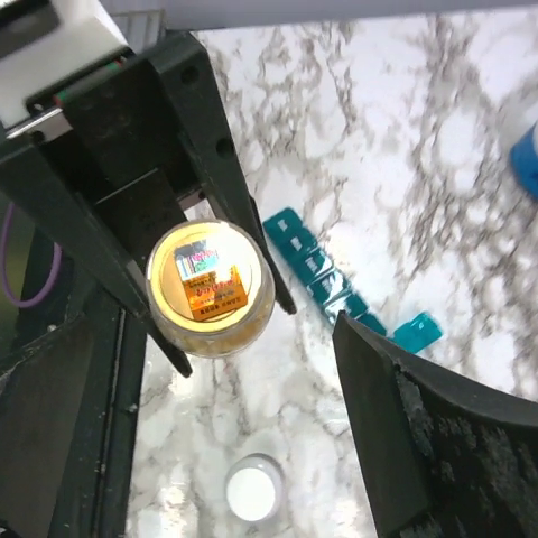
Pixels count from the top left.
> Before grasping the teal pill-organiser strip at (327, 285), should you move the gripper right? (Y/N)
Y
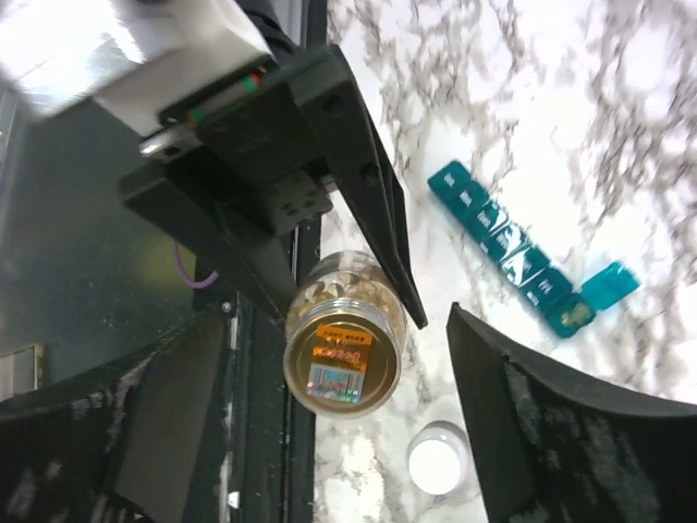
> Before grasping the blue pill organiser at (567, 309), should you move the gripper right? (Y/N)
Y
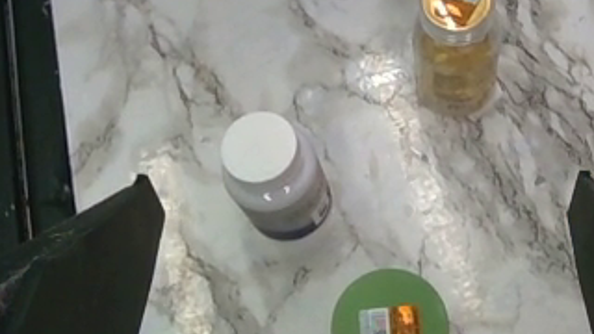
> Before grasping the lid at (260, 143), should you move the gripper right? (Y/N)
N
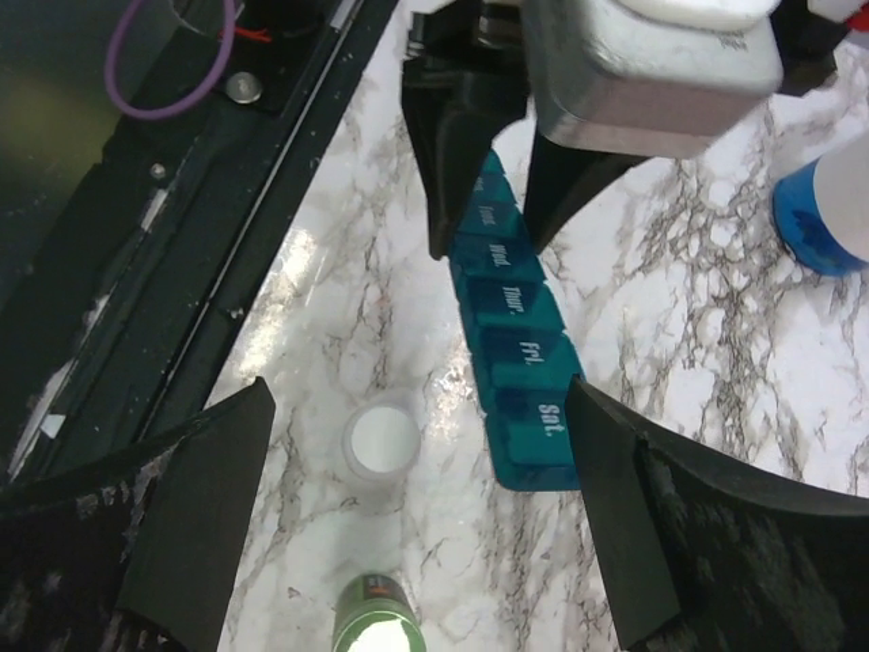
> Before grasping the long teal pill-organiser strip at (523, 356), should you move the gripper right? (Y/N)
Y
